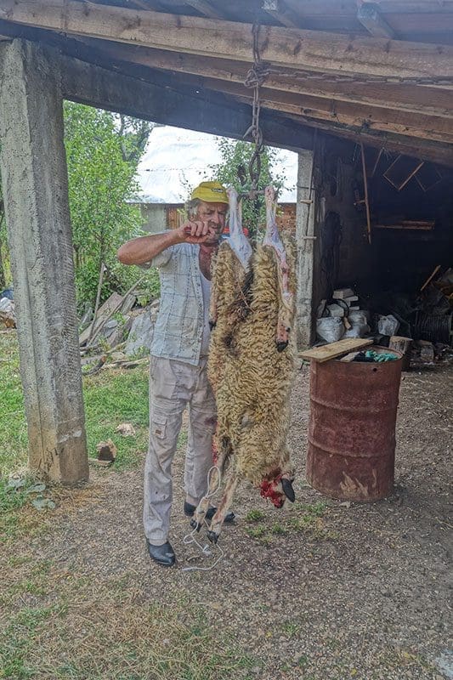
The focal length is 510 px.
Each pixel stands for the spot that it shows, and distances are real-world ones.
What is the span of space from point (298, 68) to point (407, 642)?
9.44 feet

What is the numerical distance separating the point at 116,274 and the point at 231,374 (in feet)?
24.2

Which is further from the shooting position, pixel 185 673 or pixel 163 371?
pixel 163 371

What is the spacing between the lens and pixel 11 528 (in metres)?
3.47

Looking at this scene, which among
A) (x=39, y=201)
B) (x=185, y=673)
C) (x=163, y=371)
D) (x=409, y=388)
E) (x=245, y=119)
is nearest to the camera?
(x=185, y=673)

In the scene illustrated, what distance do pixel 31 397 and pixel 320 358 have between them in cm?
215

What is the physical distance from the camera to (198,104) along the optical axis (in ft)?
15.2

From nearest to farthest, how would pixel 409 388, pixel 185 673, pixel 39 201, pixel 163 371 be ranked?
pixel 185 673, pixel 163 371, pixel 39 201, pixel 409 388

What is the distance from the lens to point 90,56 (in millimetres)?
3631

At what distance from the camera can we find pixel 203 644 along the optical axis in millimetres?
2502

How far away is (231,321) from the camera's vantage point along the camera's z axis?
2615 mm

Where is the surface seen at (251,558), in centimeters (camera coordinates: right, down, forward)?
(16, 135, 317)

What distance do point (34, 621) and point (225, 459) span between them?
130 centimetres

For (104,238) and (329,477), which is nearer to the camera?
(329,477)

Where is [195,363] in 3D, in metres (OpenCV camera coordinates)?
(-0.18, 0.13, 2.96)

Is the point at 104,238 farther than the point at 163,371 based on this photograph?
Yes

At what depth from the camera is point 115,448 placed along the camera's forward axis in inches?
178

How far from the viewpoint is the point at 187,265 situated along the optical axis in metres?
2.95

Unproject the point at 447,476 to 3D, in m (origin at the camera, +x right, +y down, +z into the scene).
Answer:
(1.87, 1.15, 4.34)

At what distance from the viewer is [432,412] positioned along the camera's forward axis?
5.83 meters

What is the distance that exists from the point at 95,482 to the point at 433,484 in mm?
2732

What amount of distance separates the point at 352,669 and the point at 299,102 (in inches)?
139

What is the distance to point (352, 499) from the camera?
386cm
